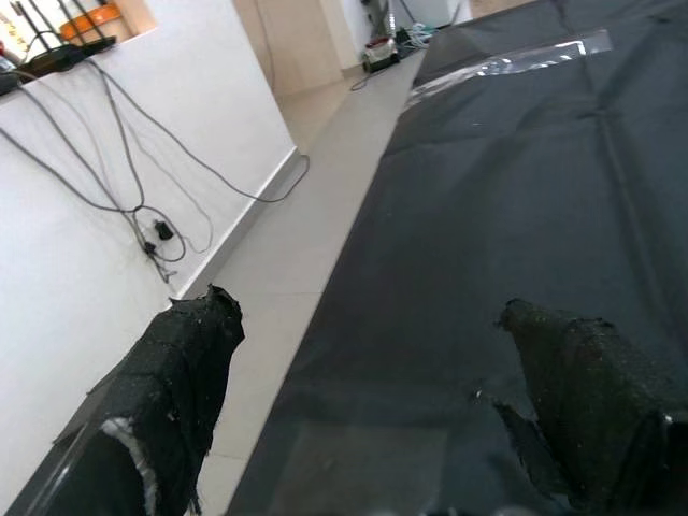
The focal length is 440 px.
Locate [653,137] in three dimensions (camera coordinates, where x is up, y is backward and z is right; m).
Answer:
(0.070, -0.248, 0.172)

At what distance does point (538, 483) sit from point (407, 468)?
0.077m

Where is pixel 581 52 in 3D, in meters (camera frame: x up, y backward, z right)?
(0.179, -0.376, 0.200)

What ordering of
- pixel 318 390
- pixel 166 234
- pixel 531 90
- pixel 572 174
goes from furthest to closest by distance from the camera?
pixel 166 234, pixel 531 90, pixel 572 174, pixel 318 390

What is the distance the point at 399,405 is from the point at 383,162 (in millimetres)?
209

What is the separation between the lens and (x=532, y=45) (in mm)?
426

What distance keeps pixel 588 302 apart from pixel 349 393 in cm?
10.3

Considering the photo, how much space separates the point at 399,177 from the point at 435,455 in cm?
20.0

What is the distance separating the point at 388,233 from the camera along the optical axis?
0.260 metres

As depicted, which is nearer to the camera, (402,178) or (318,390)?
(318,390)

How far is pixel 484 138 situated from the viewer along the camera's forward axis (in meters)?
0.312

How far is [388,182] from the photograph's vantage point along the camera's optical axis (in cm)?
30.9

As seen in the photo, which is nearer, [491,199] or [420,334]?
[420,334]

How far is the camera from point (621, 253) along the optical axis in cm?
19.1

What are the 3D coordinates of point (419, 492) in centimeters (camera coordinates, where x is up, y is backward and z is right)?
(-7.5, -14.2, 2.3)

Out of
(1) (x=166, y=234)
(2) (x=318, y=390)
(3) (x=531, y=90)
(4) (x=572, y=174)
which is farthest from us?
(1) (x=166, y=234)

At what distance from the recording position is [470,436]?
5.94 inches

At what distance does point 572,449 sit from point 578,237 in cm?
15.5

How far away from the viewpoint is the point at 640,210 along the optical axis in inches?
8.15

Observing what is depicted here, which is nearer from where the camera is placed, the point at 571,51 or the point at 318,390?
the point at 318,390

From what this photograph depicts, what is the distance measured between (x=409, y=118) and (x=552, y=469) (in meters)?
0.344

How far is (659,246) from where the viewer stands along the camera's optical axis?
187 mm

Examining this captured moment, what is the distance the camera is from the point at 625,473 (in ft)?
0.213
